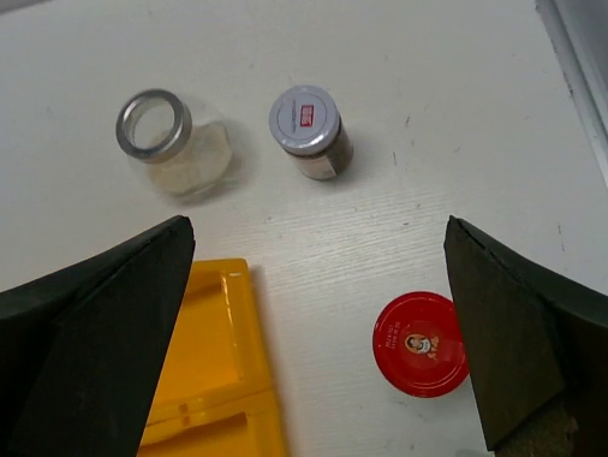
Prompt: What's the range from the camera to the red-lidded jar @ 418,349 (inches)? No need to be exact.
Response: Close to 12in.

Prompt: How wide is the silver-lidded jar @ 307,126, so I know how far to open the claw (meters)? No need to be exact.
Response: It measures about 0.06m.

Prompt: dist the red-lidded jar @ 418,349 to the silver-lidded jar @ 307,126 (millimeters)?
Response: Roughly 203mm.

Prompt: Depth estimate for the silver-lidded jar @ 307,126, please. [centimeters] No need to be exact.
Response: The depth is 41cm.

